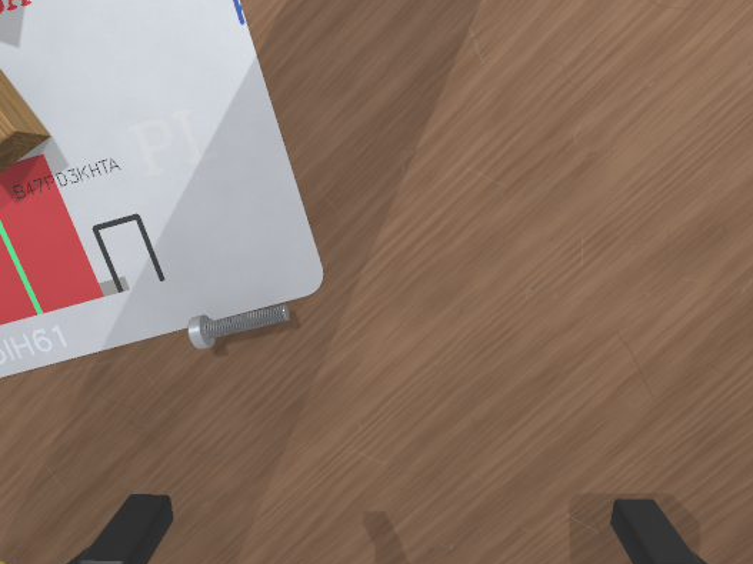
Camera view: the bolt left or right of the gripper?
=> left
Camera view: the point at (537,56) left or right of the gripper?
=> right
Camera view: the point at (469,270) left or right of the gripper?
=> right
Relative to the claw's center line in the wrist camera, how far up or down is the bolt?
=> up: 0.8 cm
Compute the distance along the gripper's forward axis from the finger tips to the point at (469,270).
=> 12.4 cm
